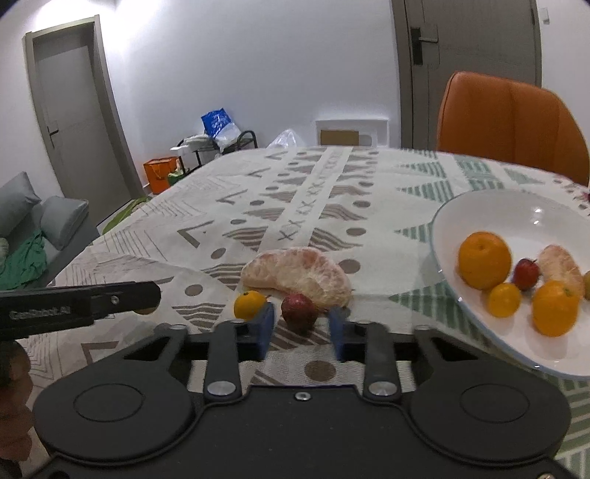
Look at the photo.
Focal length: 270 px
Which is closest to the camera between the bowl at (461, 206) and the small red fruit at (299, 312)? The small red fruit is nearer.
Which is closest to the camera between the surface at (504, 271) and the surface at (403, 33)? The surface at (504, 271) is nearer.
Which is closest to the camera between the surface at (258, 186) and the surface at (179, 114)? The surface at (258, 186) is nearer.
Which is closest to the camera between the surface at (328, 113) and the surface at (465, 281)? The surface at (465, 281) is nearer.
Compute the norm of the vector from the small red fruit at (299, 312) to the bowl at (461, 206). Around 166 millimeters.
